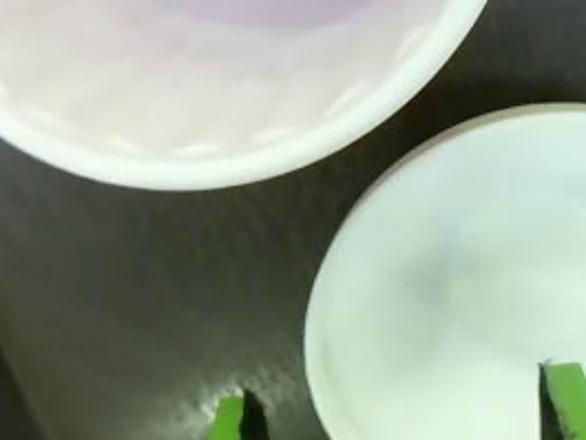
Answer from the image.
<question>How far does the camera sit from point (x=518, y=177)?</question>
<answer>19.0 centimetres</answer>
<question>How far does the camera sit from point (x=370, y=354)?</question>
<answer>20.6 centimetres</answer>
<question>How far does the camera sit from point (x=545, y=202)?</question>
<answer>19.5 centimetres</answer>
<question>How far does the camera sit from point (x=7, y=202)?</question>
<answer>23.4 centimetres</answer>
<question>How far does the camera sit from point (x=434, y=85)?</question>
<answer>20.3 centimetres</answer>
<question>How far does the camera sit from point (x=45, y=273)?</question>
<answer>24.2 centimetres</answer>
